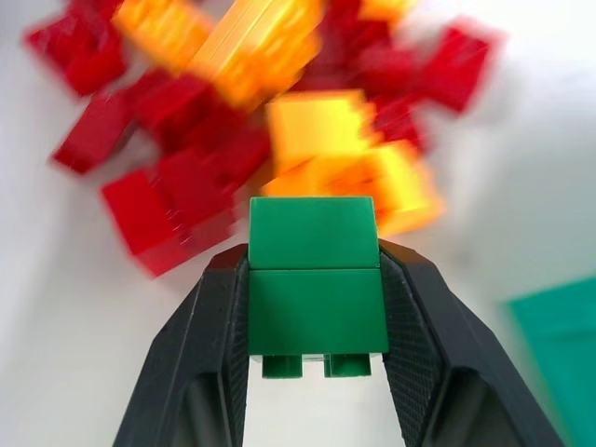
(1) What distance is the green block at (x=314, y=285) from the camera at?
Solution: Approximately 8.6 cm.
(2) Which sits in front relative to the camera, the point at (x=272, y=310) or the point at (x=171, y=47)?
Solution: The point at (x=272, y=310).
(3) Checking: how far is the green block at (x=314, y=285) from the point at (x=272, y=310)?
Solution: Approximately 1.1 cm.
